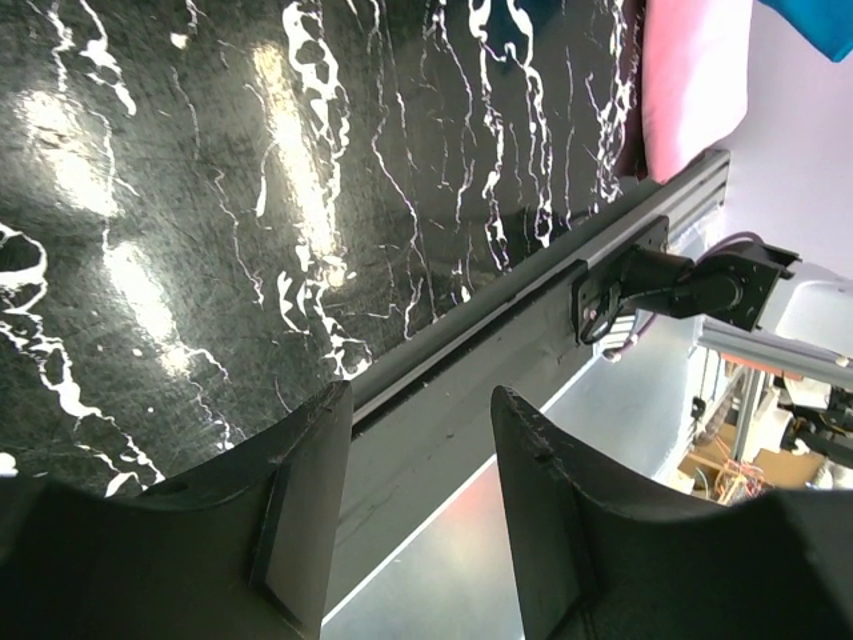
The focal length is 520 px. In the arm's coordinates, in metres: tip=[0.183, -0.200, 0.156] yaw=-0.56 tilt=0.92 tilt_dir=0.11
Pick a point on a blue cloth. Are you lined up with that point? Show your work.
Blue cloth: pixel (821, 20)
Going straight down, the gripper lands at: (202, 288)
Error right in the picture ≈ 0.390 m
Error up in the picture ≈ 0.149 m
Picture right, in the arm's axes = (cos(yaw), sin(yaw)) = (cos(-0.56), sin(-0.56)) = (0.847, -0.531)
Picture up, in the arm's axes = (-sin(yaw), cos(yaw)) = (0.531, 0.847)
Move = error right × picture right + error up × picture up = 0.390 × (0.847, -0.531) + 0.149 × (0.531, 0.847) = (0.409, -0.081) m
New position = tip + move = (0.183, -0.200) + (0.409, -0.081) = (0.592, -0.281) m
Distance to move = √(0.409² + (-0.081)²) = 0.417 m
Lined up (within 0.02 m)? 0.417 ≥ 0.02, so no
